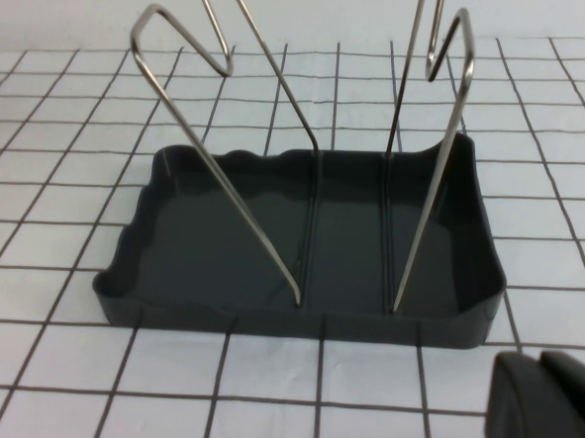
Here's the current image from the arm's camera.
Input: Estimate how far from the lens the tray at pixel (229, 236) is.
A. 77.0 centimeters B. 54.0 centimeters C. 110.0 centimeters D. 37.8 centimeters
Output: D
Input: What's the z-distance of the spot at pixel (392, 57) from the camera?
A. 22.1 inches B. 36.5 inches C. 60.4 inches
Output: A
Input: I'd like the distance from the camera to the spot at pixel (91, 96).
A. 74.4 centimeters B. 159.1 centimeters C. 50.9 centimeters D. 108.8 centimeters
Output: C
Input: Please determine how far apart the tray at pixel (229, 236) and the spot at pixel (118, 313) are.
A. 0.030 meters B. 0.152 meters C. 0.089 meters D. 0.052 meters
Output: C
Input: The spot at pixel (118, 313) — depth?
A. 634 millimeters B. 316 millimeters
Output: B
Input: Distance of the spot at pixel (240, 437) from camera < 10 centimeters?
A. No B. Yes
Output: A
